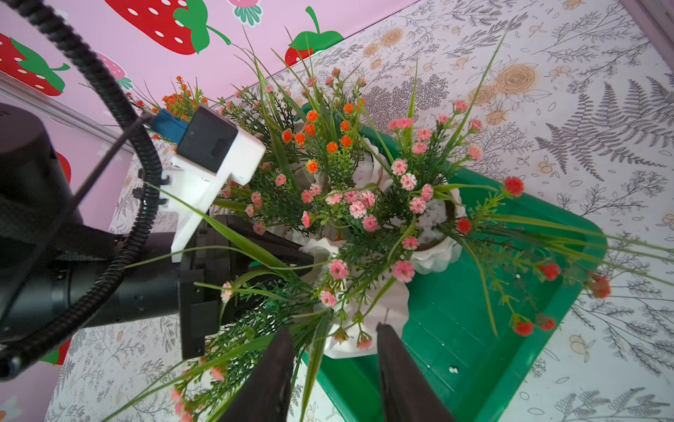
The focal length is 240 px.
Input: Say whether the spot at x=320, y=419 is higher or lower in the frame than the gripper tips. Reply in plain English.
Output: The spot at x=320, y=419 is lower in the frame.
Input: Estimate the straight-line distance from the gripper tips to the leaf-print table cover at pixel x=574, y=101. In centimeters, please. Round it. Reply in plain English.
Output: My estimate: 36 centimeters.
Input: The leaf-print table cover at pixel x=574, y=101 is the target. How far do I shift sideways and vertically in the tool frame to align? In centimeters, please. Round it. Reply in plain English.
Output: Shift 27 centimeters right and 7 centimeters up.
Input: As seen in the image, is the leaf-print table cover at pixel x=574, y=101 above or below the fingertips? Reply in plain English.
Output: The leaf-print table cover at pixel x=574, y=101 appears above the fingertips in the image.
